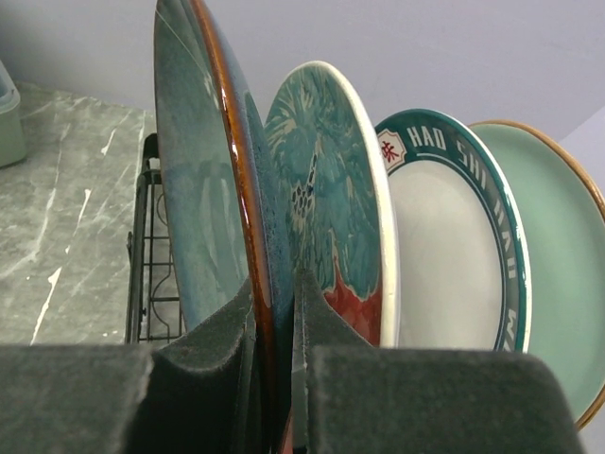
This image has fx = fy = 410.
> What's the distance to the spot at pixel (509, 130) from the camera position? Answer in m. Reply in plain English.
Relative to the camera, the spot at pixel (509, 130) sits at a depth of 0.235 meters.
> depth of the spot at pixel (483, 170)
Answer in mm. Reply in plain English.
The spot at pixel (483, 170) lies at roughly 185 millimeters from the camera.
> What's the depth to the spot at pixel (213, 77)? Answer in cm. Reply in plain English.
The camera is separated from the spot at pixel (213, 77) by 10.9 centimeters.
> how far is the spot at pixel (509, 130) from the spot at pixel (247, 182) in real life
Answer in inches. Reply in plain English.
The distance separating the spot at pixel (247, 182) and the spot at pixel (509, 130) is roughly 7.6 inches.
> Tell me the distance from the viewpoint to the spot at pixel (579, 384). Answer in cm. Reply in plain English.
From the lens, the spot at pixel (579, 384) is about 19.3 centimeters away.
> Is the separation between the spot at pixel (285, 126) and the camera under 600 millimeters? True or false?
True
